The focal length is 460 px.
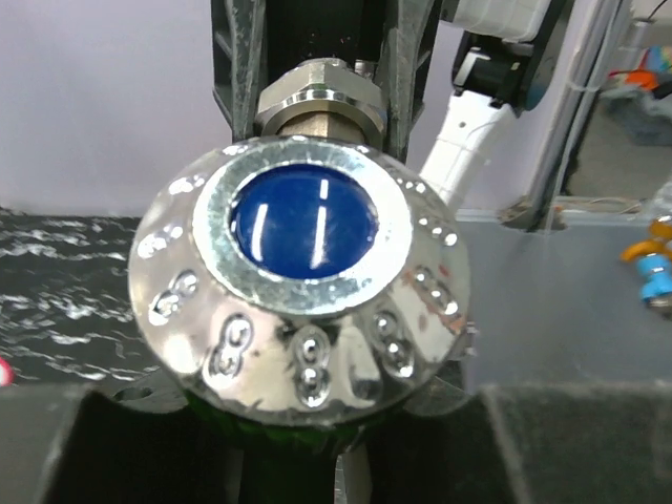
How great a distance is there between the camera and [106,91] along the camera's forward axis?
28.16 inches

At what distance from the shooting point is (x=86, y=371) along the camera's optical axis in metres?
0.58

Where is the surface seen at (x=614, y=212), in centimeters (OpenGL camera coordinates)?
(49.6, 7.0, -84.1)

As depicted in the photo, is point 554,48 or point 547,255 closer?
point 554,48

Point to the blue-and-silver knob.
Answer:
[302,285]

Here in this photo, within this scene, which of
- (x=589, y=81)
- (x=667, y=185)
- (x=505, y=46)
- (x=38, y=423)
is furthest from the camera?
(x=667, y=185)

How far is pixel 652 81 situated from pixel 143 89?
3.15 metres

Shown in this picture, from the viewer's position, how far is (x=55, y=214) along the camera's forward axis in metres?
0.83

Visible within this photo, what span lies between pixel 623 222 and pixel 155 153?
833 millimetres

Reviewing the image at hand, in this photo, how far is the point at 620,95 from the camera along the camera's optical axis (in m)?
2.85

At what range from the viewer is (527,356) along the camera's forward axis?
612 mm

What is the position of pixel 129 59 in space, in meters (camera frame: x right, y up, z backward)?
(-0.320, 0.299, -0.680)

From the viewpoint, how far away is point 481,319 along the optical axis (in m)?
0.66

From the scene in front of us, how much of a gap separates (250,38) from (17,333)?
675 mm

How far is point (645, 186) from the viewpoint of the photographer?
2247 millimetres

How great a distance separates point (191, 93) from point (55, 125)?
0.871 ft

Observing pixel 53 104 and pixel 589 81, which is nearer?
pixel 589 81

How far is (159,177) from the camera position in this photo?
2.693ft
